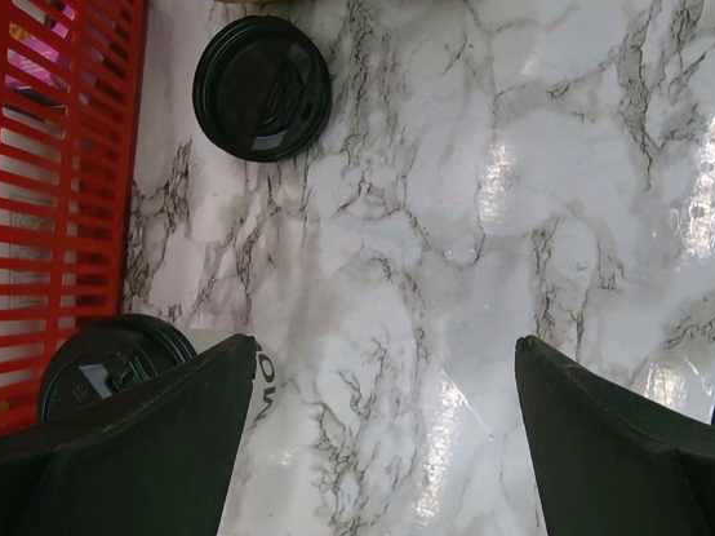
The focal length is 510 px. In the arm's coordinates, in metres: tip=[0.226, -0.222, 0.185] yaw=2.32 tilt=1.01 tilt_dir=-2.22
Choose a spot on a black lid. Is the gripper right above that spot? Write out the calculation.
Black lid: at (262, 91)
Where the gripper would land: (469, 345)
Error right in the image ≈ -0.131 m
Error up in the image ≈ 0.170 m
Image right, in the arm's axes = (cos(yaw), sin(yaw)) = (cos(2.32), sin(2.32)) = (-0.681, 0.732)
Image up, in the arm's axes = (-sin(yaw), cos(yaw)) = (-0.732, -0.681)
Move = error right × image right + error up × image up = -0.131 × (-0.681, 0.732) + 0.170 × (-0.732, -0.681) = (-0.035, -0.212) m
New position = tip + move = (0.226, -0.222) + (-0.035, -0.212) = (0.191, -0.434) m
Length of the move = √((-0.035)² + (-0.212)²) = 0.215 m
Lined up (within 0.02 m)? 0.215 ≥ 0.02, so no
